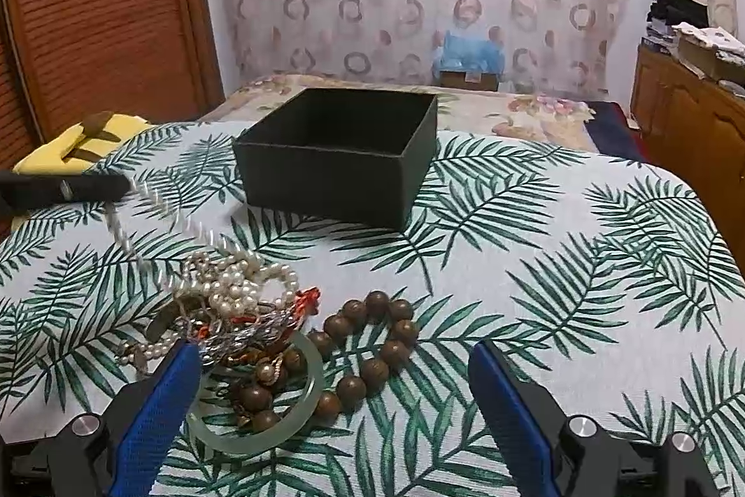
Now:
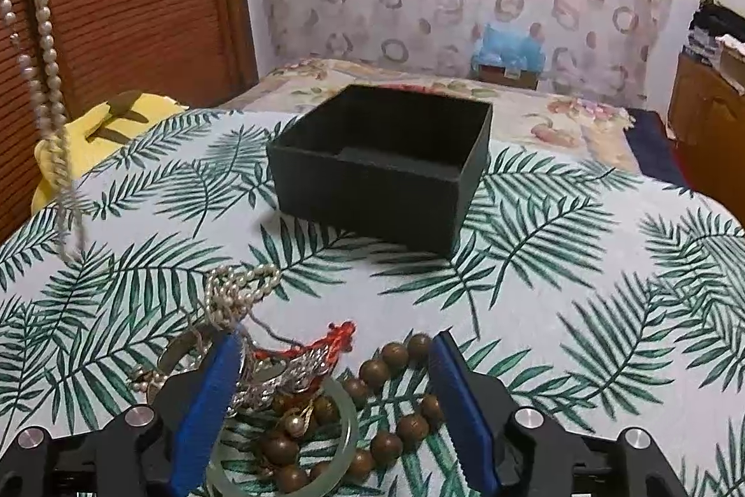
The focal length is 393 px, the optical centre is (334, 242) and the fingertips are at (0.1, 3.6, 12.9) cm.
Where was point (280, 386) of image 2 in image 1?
[252, 336]
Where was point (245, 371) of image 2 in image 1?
[220, 335]
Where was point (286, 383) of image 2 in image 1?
[257, 333]
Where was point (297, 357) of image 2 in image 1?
[267, 314]
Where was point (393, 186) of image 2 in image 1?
[344, 167]
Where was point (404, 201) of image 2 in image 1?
[356, 180]
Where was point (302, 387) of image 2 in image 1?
[271, 336]
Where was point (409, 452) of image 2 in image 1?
[374, 395]
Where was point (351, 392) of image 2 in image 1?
[316, 342]
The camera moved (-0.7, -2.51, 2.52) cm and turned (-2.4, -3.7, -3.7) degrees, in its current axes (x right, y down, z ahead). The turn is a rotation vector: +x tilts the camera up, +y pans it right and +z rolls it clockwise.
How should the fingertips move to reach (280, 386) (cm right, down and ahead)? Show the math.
Match in image 1: (252, 336)
Lens distortion: small
With the camera's turn undone = (252, 336) rotated by (2.4, 3.7, 3.7) degrees = (274, 313)
Disparity in y = 313 − 386 = -73 px
Pixels from centre = 313 − 242 = 71 px
Depth = (focal length × move down − pixels from centre × move ahead) / disparity = (393 × (-2.51) − 71 × 2.52) / (-73) = (-986.43 − 178.92) / (-73) = -1165.35 / (-73) = 16.0 cm
Right of the camera ≈ -2.3 cm
Down from the camera ≈ 6.1 cm
Offset = (right, down, depth) − fingertips = (-2.3, 6.1, 16.0) − (0.1, 3.6, 12.9) = (-2.4, 2.5, 3.1) cm
Would the fingertips close on that exact spot? no
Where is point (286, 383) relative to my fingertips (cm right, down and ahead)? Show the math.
Match in image 1: (257, 333)
Lens distortion: small
With the camera's turn undone = (257, 333) rotated by (2.4, 3.7, 3.7) degrees = (279, 311)
Disparity in y = 311 − 383 = -72 px
Pixels from centre = 311 − 242 = 69 px
Depth = (focal length × move down − pixels from centre × move ahead) / disparity = (393 × (-2.51) − 69 × 2.52) / (-72) = (-986.43 − 173.88) / (-72) = -1160.31 / (-72) = 16.1 cm
Right of the camera ≈ -2.1 cm
Down from the camera ≈ 6.1 cm
Offset = (right, down, depth) − fingertips = (-2.1, 6.1, 16.1) − (0.1, 3.6, 12.9) = (-2.2, 2.5, 3.2) cm
Would the fingertips close on that exact spot? no
